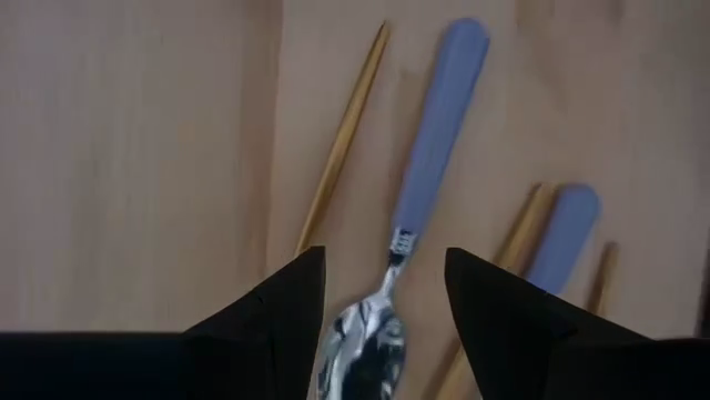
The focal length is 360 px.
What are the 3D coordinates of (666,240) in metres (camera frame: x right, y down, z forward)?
(0.136, 0.016, 0.156)

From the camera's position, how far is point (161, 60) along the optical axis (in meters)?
0.129

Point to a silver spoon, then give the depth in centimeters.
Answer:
(366,340), 14.2 centimeters

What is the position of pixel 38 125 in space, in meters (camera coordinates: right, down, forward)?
(-0.114, -0.028, 0.127)

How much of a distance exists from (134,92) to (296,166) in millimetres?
64

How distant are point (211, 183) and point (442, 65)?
0.323 ft

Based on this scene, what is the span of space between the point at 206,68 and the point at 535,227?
0.144 metres

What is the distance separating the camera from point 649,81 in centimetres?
14.7

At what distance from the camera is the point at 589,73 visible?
145mm

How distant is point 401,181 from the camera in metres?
0.142

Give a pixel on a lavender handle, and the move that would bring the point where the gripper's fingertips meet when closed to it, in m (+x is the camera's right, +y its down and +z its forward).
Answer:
(440, 122), offset (0.022, -0.050, 0.027)

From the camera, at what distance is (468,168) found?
0.144 metres

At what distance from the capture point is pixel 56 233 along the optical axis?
0.132 m

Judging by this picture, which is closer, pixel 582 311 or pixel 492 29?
pixel 582 311

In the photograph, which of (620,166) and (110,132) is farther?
(620,166)

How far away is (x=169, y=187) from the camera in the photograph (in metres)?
0.134

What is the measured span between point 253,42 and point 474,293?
11.4 cm

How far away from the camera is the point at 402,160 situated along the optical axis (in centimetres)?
14.1
